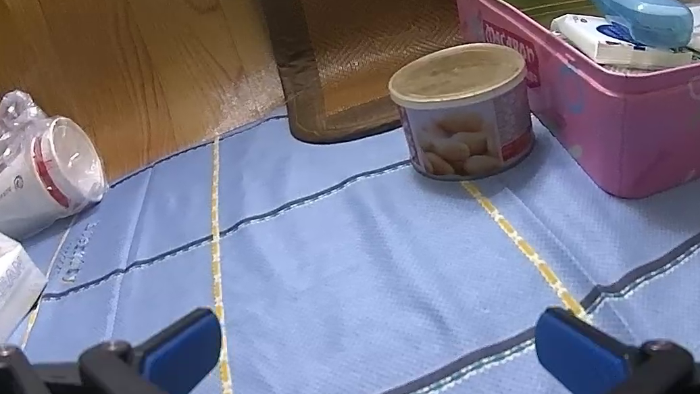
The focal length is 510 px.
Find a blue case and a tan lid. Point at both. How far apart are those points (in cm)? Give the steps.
Blue case: pixel (656, 19), depth ≈ 29.0 cm
Tan lid: pixel (472, 71), depth ≈ 29.0 cm
Difference across the image ≈ 13.9 cm
Depth difference = 29.0 - 29.0 = 0.0 cm
Distance = √(difference across the image² + depth difference²) = √(13.9² + 0.0²) = 13.9 cm
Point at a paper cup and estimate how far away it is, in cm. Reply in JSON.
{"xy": [52, 178], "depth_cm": 37.2}
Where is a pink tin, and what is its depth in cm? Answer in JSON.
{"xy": [641, 132], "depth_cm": 22.0}
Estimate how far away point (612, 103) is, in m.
0.218
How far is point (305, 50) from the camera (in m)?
0.485
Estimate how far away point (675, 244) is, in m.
0.209
